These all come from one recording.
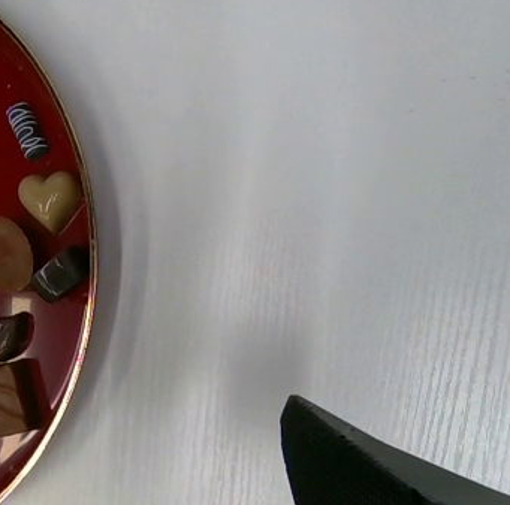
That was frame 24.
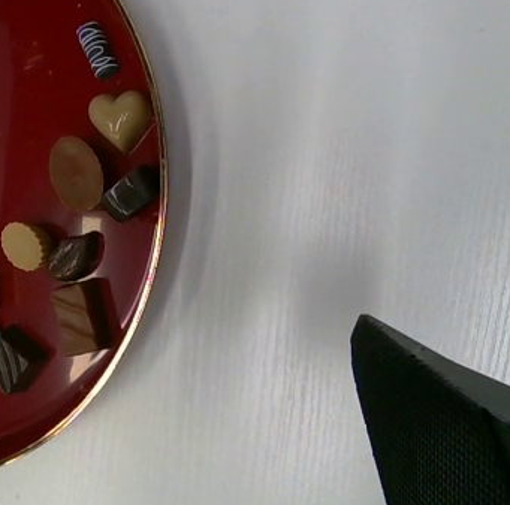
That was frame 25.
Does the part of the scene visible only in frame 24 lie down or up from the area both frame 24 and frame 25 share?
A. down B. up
B
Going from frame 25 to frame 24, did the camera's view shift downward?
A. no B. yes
A
